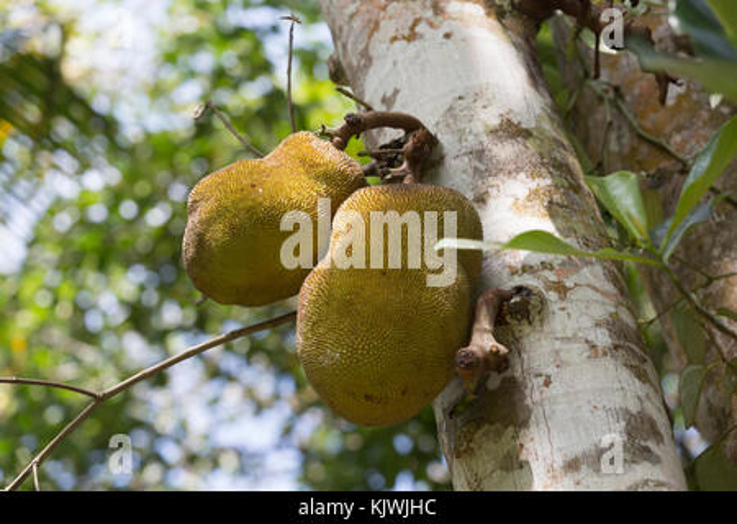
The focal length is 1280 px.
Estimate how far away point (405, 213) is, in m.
1.605
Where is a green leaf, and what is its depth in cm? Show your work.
Position in the image: (565, 248)
Edge pixels: (503, 244), (659, 264)
Apparent span = sqrt((659 - 503)**2 + (264 - 244)**2) = 157 px
Actual span ~ 17.6 cm
Depth = focal length * actual span / apparent span = 1280 * 17.6 / 157 = 143.5 cm
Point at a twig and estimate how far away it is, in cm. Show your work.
Position in the image: (289, 67)
Edge pixels: (292, 13), (292, 131)
Apparent span = 131 - 13 = 118 px
Actual span ~ 18.4 cm
Depth = focal length * actual span / apparent span = 1280 * 18.4 / 118 = 199.6 cm
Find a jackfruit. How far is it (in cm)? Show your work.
Position in the image: (385, 311)
Edge pixels: (354, 421), (421, 184)
Apparent span = sqrt((421 - 354)**2 + (421 - 184)**2) = 246 px
Actual span ~ 29.3 cm
Depth = focal length * actual span / apparent span = 1280 * 29.3 / 246 = 152.5 cm
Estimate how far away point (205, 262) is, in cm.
173.6
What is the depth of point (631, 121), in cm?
237.5
